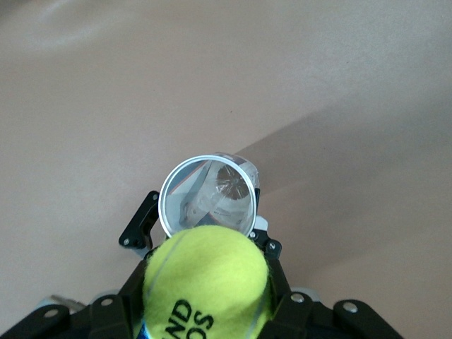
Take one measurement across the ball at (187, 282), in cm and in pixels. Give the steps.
Actual size ≈ 5.7 cm
Edge pixels: (143, 282), (268, 282)
Apparent size = 268 − 143 = 125 px
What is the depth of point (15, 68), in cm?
42.3
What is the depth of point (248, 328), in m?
0.111
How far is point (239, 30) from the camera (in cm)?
37.2
